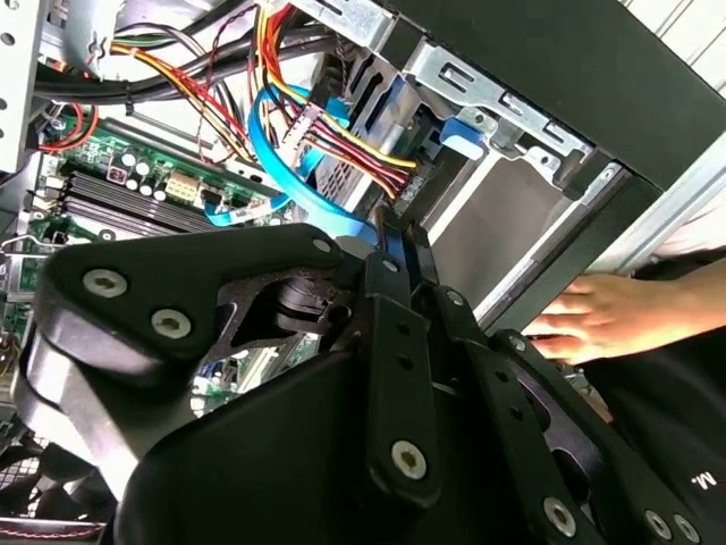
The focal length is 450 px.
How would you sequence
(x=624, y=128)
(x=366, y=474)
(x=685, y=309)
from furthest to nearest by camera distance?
1. (x=685, y=309)
2. (x=624, y=128)
3. (x=366, y=474)

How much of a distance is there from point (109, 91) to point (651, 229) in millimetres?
465

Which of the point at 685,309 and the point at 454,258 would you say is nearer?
the point at 454,258

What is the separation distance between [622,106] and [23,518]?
0.415 m

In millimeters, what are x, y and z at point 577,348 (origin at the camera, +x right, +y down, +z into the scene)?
(218, 78, 449)

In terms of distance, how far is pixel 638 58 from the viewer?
0.146 meters

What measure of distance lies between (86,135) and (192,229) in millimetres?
93

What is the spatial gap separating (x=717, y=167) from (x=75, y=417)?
0.503 metres

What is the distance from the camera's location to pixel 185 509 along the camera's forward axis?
53mm

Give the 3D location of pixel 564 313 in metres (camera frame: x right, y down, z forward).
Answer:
(0.203, 0.044, 0.448)

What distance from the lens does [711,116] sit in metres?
0.163

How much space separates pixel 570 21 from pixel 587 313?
365 millimetres

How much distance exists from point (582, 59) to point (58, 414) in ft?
0.551

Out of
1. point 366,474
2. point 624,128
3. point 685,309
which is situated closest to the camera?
point 366,474

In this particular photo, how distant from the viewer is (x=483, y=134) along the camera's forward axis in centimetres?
17.2

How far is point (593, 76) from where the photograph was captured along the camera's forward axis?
0.484ft

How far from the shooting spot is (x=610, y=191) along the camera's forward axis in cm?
18.2

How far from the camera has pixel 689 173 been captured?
0.398 meters

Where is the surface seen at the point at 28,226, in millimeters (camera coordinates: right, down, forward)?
(-237, -31, 316)

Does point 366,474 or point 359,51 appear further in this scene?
point 359,51

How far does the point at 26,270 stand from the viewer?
13.38 inches

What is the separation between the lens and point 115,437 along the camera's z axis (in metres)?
0.064

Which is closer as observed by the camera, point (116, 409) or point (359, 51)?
point (116, 409)
